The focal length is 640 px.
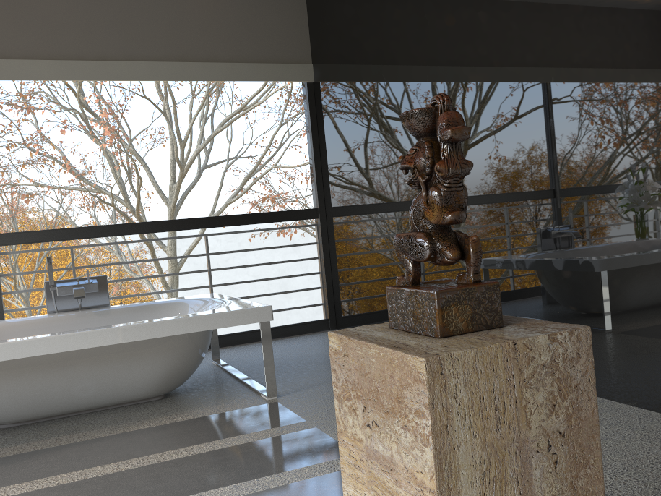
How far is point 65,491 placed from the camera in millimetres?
2388

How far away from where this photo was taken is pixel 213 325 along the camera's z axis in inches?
131

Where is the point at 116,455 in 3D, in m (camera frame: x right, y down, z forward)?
(-0.92, 0.89, 2.76)

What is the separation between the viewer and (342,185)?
526cm

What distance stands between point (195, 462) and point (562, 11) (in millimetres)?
2524

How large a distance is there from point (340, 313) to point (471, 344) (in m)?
4.68

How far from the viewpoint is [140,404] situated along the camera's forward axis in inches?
142

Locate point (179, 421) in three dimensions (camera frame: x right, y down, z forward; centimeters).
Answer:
(-75, 86, 318)

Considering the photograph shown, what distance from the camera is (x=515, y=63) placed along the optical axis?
3.22 meters

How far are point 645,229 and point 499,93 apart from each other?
112 cm

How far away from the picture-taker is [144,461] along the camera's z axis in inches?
104

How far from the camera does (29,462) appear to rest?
277cm

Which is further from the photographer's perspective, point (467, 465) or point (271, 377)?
point (271, 377)

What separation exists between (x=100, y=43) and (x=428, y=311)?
4.67 meters

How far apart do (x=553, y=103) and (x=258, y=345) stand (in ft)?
10.2

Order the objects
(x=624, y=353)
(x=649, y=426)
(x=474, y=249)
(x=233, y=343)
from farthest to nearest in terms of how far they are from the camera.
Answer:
1. (x=233, y=343)
2. (x=624, y=353)
3. (x=649, y=426)
4. (x=474, y=249)

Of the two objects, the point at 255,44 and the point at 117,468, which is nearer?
the point at 117,468

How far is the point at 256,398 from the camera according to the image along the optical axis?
11.5 feet

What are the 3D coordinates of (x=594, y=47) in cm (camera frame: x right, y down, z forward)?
(114, -86, 276)

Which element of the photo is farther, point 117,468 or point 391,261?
point 391,261

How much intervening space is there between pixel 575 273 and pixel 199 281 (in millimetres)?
4677

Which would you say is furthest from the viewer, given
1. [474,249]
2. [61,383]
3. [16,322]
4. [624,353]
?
[16,322]

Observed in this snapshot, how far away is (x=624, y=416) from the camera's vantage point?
2632 mm
